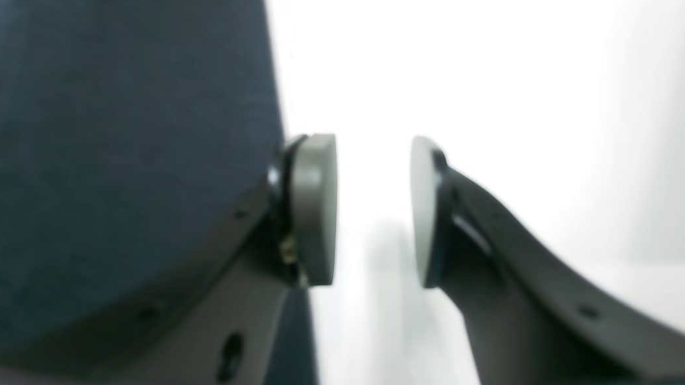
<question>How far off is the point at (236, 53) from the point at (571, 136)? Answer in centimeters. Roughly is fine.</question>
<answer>15 centimeters</answer>
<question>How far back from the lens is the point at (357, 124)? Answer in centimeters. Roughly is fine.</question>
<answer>15 centimeters</answer>
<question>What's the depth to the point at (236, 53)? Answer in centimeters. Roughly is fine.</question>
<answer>15 centimeters</answer>
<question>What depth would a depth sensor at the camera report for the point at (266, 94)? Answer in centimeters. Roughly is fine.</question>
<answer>15 centimeters</answer>
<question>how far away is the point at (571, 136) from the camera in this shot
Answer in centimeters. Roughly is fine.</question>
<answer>15 centimeters</answer>
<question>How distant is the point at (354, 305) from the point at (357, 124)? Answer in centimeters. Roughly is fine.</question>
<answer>7 centimeters</answer>
